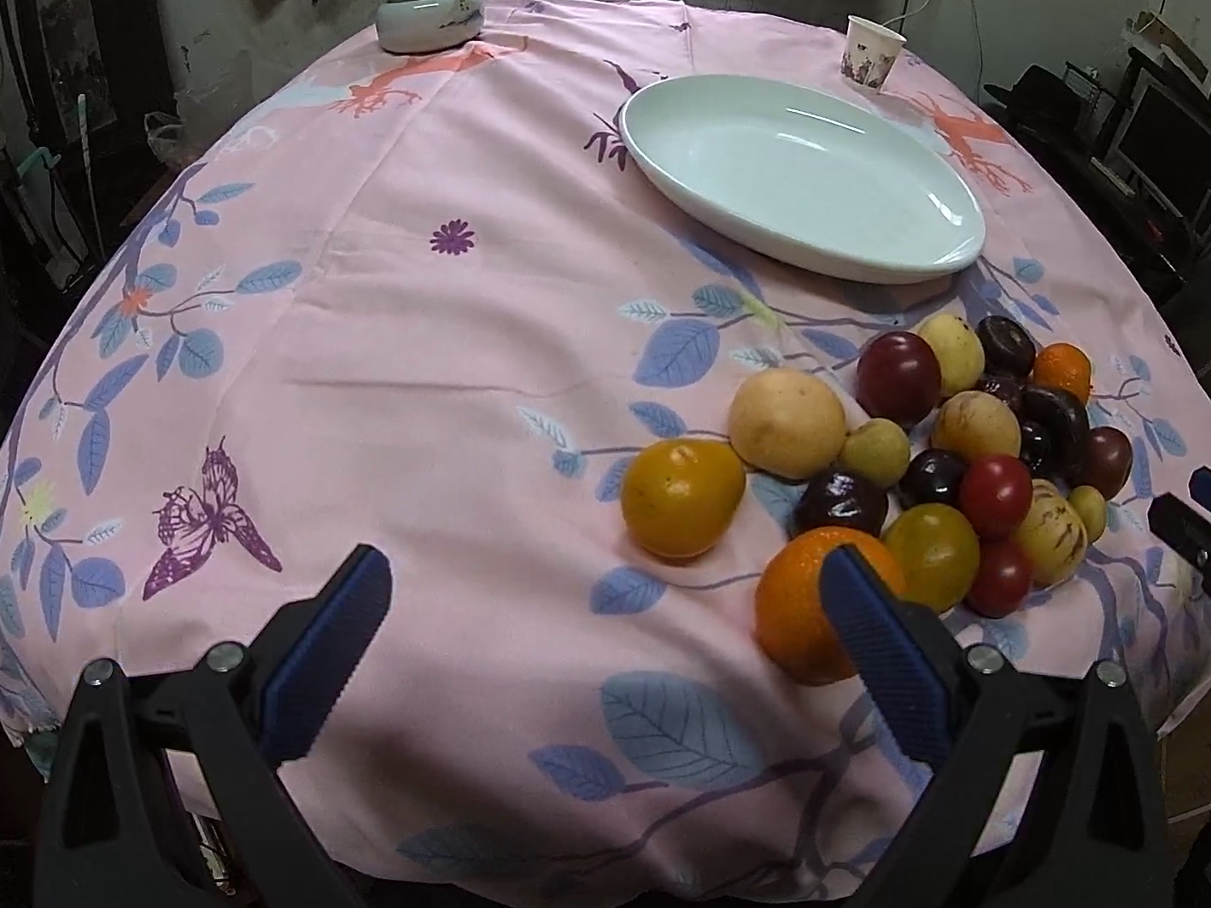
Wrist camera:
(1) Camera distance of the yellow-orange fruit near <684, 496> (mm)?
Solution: ~154mm
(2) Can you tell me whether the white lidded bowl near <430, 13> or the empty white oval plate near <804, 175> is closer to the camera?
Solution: the empty white oval plate
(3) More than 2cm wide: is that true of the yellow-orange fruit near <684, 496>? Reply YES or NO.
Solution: YES
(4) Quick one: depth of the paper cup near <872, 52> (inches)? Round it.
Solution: ~17in
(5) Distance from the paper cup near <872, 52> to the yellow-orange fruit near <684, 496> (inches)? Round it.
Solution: ~23in
